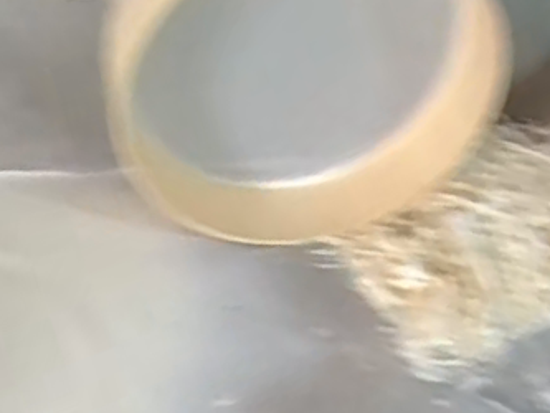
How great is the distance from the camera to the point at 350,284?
0.790m

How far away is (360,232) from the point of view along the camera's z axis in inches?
32.73

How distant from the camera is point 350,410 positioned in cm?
70.6

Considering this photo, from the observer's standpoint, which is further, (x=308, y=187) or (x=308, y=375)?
(x=308, y=187)

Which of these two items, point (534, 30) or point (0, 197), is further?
point (534, 30)

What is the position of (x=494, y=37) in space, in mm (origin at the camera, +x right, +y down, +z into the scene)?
(171, -132, 722)

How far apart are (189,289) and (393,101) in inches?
9.24

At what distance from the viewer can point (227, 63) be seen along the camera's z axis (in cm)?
74.3

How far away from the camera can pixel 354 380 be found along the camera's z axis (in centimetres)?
72.8

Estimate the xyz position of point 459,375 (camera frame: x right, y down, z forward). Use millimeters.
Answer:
(143, 131, 733)

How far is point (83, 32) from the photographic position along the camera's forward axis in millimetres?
763

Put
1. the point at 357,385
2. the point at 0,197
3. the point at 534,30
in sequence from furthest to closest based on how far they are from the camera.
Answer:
the point at 534,30
the point at 0,197
the point at 357,385

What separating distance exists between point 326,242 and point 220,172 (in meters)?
0.114

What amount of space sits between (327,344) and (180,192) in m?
0.176

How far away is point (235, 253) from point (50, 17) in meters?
0.251

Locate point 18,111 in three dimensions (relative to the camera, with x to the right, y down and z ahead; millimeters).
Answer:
(-223, -83, 814)

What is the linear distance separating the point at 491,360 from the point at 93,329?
311 mm

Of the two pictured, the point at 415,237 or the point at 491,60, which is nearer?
the point at 491,60

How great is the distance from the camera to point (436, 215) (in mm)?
828

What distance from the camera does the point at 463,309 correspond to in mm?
765

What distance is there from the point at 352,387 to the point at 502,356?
125 mm

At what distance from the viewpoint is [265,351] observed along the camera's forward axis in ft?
2.430

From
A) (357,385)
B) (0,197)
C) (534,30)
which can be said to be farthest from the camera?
(534,30)
